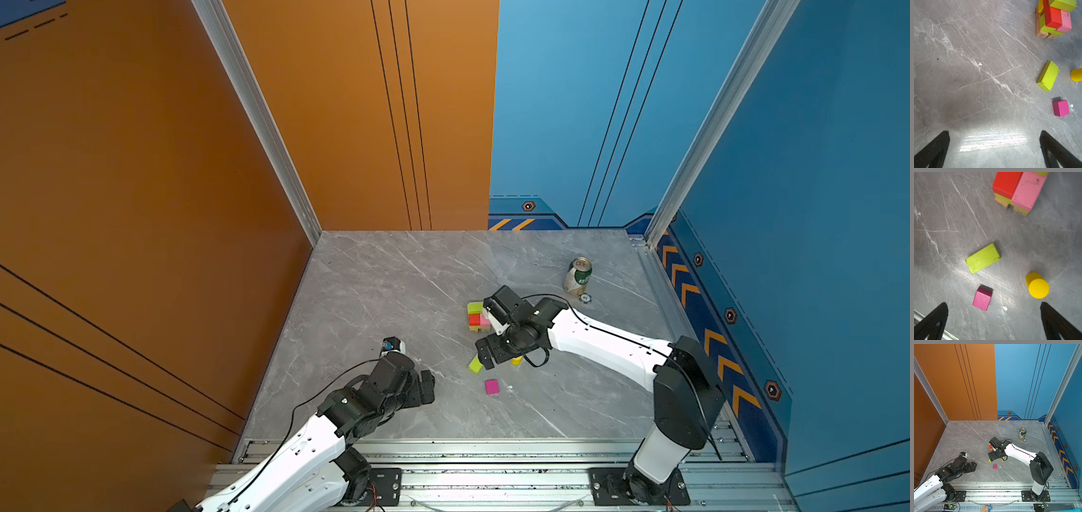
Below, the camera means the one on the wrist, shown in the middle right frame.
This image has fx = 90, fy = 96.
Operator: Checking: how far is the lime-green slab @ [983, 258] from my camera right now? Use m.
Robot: 0.168
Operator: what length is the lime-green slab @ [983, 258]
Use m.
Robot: 0.061
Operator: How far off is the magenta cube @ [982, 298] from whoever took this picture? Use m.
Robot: 0.177
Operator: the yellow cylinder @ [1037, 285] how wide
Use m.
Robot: 0.028
